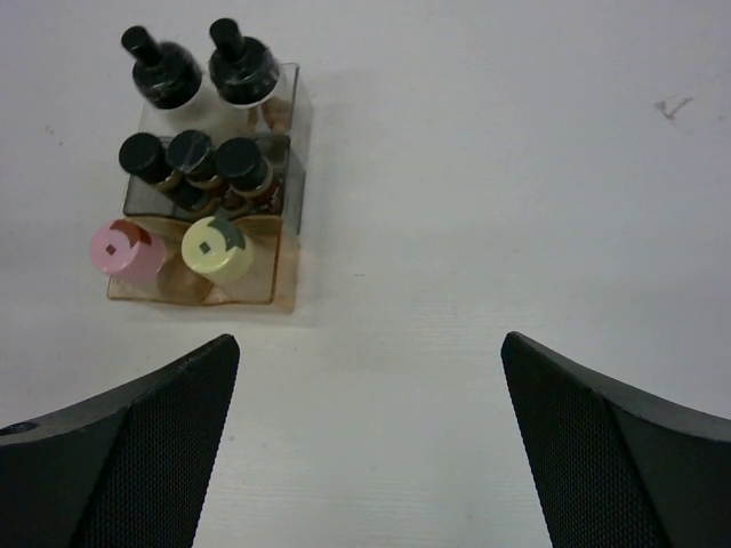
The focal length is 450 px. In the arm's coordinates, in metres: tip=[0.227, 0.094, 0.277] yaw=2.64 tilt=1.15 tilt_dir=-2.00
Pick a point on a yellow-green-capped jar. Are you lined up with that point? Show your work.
Yellow-green-capped jar: pixel (217, 249)
Spot straight below the gripper: (421, 379)
Error right in the image ≈ -0.148 m
Error up in the image ≈ 0.092 m
Image right, in the arm's axes = (cos(yaw), sin(yaw)) = (cos(2.64), sin(2.64)) = (-0.877, 0.481)
Image up, in the arm's axes = (-sin(yaw), cos(yaw)) = (-0.481, -0.877)
Move = error right * image right + error up * image up = -0.148 * (-0.877, 0.481) + 0.092 * (-0.481, -0.877) = (0.086, -0.152) m
Target = tip + move = (0.227, 0.094) + (0.086, -0.152) = (0.313, -0.058) m
Distance to move = sqrt(0.086^2 + (-0.152)^2) = 0.175 m
Lined up (within 0.02 m)? 0.175 >= 0.02, so no
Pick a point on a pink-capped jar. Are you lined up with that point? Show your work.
Pink-capped jar: pixel (120, 249)
Spot straight below the gripper: (421, 379)
Error right in the image ≈ -0.231 m
Error up in the image ≈ 0.096 m
Image right, in the arm's axes = (cos(yaw), sin(yaw)) = (cos(2.64), sin(2.64)) = (-0.877, 0.481)
Image up, in the arm's axes = (-sin(yaw), cos(yaw)) = (-0.481, -0.877)
Move = error right * image right + error up * image up = -0.231 * (-0.877, 0.481) + 0.096 * (-0.481, -0.877) = (0.156, -0.195) m
Target = tip + move = (0.227, 0.094) + (0.156, -0.195) = (0.383, -0.101) m
Distance to move = sqrt(0.156^2 + (-0.195)^2) = 0.250 m
Lined up (within 0.02 m)? 0.250 >= 0.02, so no
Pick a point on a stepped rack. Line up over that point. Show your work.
Stepped rack: pixel (286, 280)
Spot straight below the gripper: (421, 379)
Error right in the image ≈ -0.118 m
Error up in the image ≈ 0.087 m
Image right, in the arm's axes = (cos(yaw), sin(yaw)) = (cos(2.64), sin(2.64)) = (-0.877, 0.481)
Image up, in the arm's axes = (-sin(yaw), cos(yaw)) = (-0.481, -0.877)
Move = error right * image right + error up * image up = -0.118 * (-0.877, 0.481) + 0.087 * (-0.481, -0.877) = (0.062, -0.133) m
Target = tip + move = (0.227, 0.094) + (0.062, -0.133) = (0.289, -0.039) m
Distance to move = sqrt(0.062^2 + (-0.133)^2) = 0.147 m
Lined up before the move (within 0.02 m)? 0.147 >= 0.02, so no
